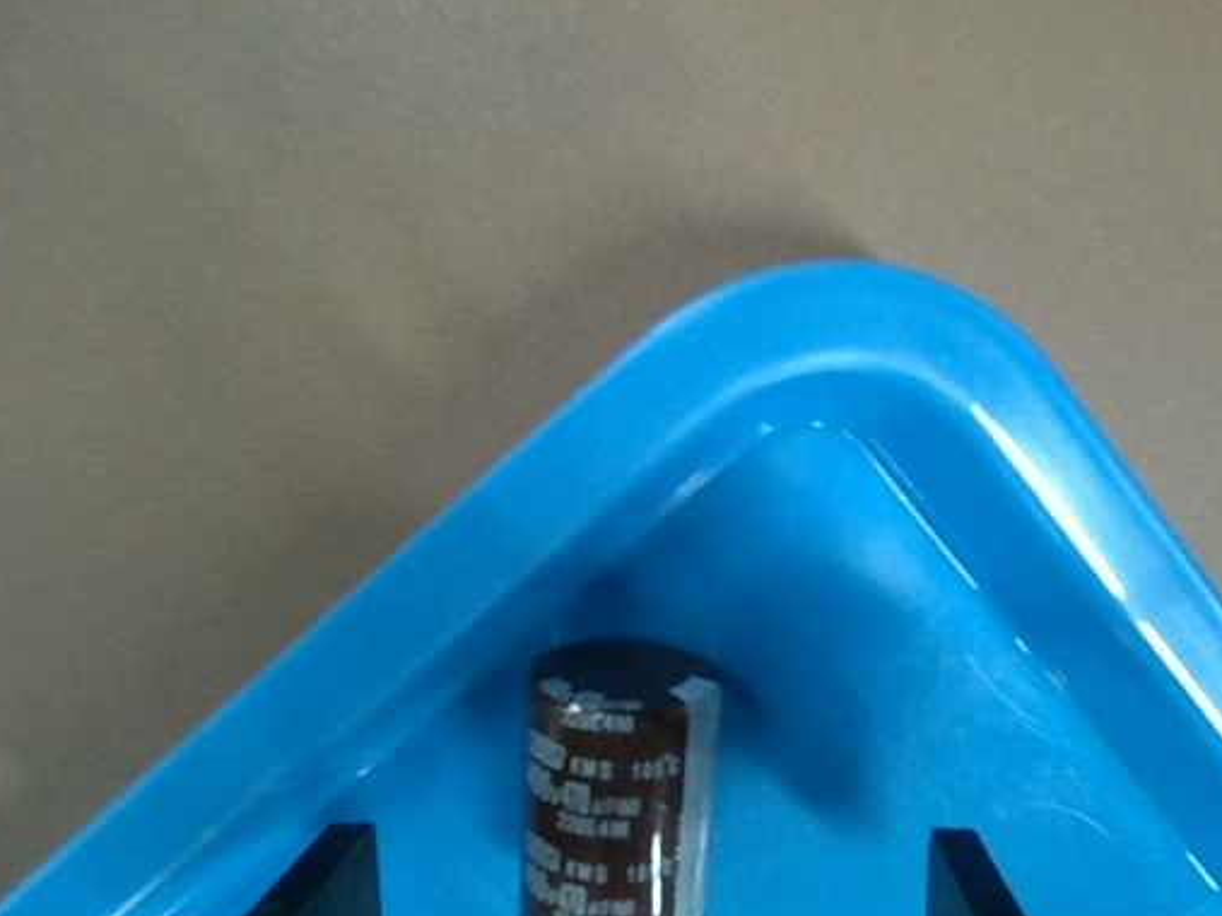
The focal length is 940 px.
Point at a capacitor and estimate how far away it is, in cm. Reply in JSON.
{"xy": [625, 709], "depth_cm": 12.9}
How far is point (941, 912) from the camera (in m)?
0.14
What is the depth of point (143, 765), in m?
0.16
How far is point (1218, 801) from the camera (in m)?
0.15
